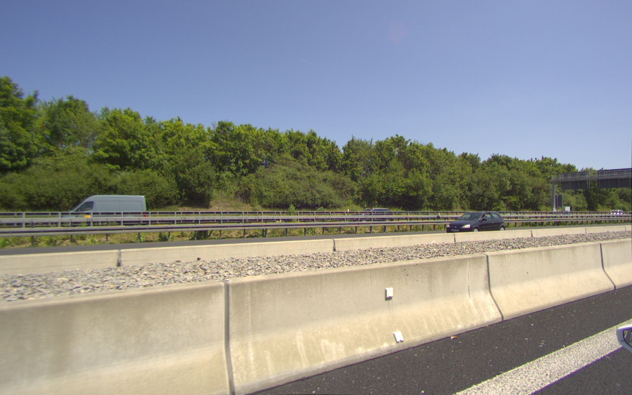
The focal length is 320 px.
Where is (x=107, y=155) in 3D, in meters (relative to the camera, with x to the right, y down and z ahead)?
(-22.72, -4.62, 34.88)

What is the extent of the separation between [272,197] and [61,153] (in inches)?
883

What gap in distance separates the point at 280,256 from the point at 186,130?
39.6 meters

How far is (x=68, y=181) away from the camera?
102 ft

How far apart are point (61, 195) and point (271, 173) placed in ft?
75.4

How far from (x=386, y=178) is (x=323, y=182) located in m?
11.6

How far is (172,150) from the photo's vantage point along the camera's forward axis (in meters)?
42.5

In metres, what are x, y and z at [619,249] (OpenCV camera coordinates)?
(6.23, 0.98, 6.71)

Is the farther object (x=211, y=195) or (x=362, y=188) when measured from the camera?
(x=362, y=188)

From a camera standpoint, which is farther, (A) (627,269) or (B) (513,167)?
(B) (513,167)

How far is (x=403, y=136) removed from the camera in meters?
58.1

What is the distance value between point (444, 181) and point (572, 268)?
55.6 meters

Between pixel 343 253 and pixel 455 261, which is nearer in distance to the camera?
pixel 455 261

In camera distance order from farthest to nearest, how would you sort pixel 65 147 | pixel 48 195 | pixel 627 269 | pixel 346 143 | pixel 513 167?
pixel 513 167 > pixel 346 143 > pixel 65 147 > pixel 48 195 > pixel 627 269

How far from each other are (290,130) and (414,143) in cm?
2456

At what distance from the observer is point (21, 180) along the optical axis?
2993cm

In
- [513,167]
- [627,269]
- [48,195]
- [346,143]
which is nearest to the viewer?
[627,269]

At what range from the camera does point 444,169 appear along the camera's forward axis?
2294 inches

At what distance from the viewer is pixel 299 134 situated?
172ft

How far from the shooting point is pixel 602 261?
6.20 meters

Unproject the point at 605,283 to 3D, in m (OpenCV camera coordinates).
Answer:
(5.21, 1.46, 5.88)

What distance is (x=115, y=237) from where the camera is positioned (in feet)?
54.7

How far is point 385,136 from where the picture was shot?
57251 millimetres
